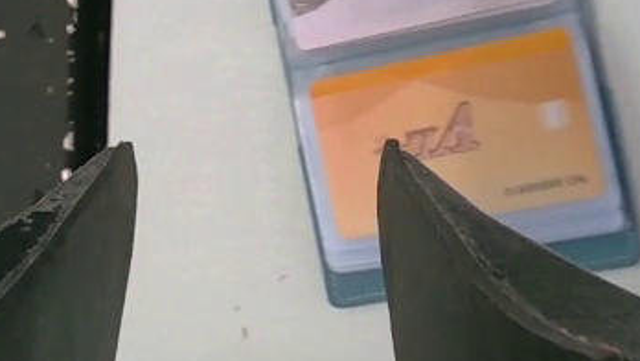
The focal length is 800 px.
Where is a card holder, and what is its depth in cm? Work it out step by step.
Location: (431, 21)
Opposite edges: (285, 72), (588, 12)
Apparent span = √((588 - 285)² + (72 - 12)²) = 309 px
Real span ≈ 10.1 cm
Depth = focal length · real span / apparent span = 800 · 10.1 / 309 = 26.1 cm
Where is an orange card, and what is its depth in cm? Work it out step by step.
Location: (480, 105)
Opposite edges: (322, 167), (588, 109)
Apparent span = √((588 - 322)² + (167 - 109)²) = 272 px
Real span ≈ 8.7 cm
Depth = focal length · real span / apparent span = 800 · 8.7 / 272 = 25.6 cm
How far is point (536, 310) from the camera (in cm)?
7.7
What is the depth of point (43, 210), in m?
0.111
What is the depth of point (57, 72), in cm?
30.3
